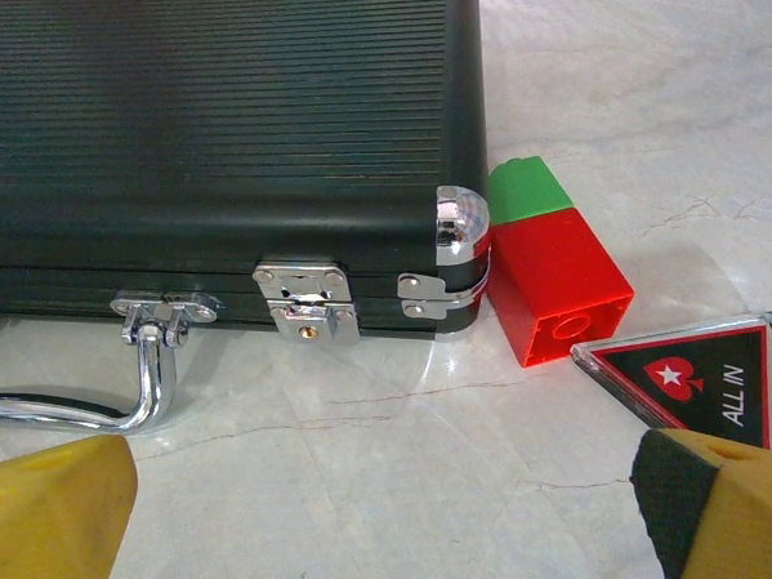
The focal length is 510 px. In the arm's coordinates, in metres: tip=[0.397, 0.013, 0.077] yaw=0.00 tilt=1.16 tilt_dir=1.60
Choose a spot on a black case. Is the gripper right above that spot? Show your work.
Black case: at (187, 124)
Going straight down, the gripper lands at: (401, 543)
Offset right in the image ≈ -0.062 m
Offset up in the image ≈ 0.108 m
Image right, in the arm's axes = (cos(yaw), sin(yaw)) = (cos(0.00), sin(0.00)) = (1.000, 0.000)
Image up, in the arm's axes = (-sin(yaw), cos(yaw)) = (0.000, 1.000)
Move = offset right × image right + offset up × image up = -0.062 × (1.000, 0.000) + 0.108 × (0.000, 1.000) = (-0.062, 0.108) m
Goal = tip + move = (0.397, 0.013) + (-0.062, 0.108) = (0.335, 0.121) m
Length of the move = √((-0.062)² + 0.108²) = 0.125 m
Lined up (within 0.02 m)? 0.125 ≥ 0.02, so no
